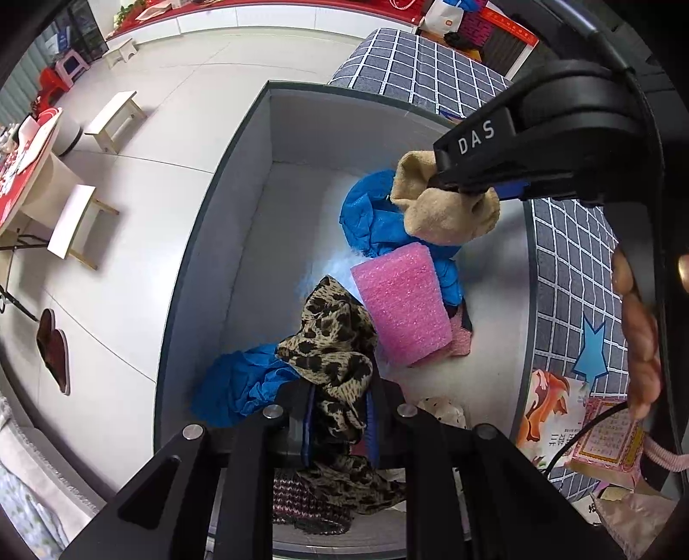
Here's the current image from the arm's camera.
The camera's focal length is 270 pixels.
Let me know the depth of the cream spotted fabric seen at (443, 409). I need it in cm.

It's roughly 17.2 cm from the lens.

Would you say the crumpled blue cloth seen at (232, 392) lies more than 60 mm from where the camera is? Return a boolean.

true

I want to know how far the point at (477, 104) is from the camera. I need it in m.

The depth is 0.299 m.

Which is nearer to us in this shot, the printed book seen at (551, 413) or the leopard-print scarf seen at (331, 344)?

That would be the leopard-print scarf.

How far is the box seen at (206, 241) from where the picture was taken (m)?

Around 0.128 m.

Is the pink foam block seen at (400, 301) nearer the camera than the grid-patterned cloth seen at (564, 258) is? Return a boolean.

true

